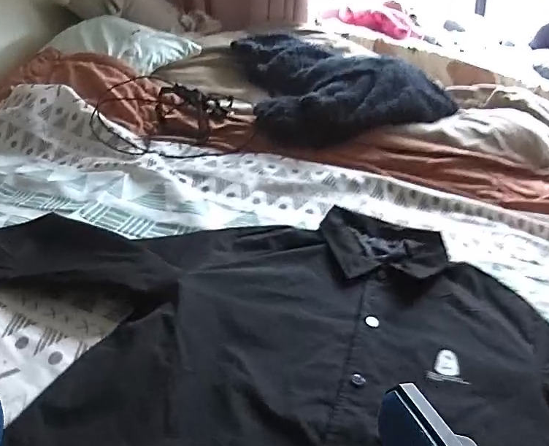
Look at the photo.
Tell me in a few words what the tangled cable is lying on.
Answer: The bed
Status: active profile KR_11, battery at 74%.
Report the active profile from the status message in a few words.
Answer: KR_11
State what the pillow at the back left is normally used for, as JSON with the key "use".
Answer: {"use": "resting the head on"}
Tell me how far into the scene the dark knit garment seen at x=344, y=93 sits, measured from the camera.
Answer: 95.0 centimeters
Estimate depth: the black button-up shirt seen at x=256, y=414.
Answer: 36.2 centimeters
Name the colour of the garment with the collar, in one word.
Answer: Black
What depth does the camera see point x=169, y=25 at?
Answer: 142.2 centimeters
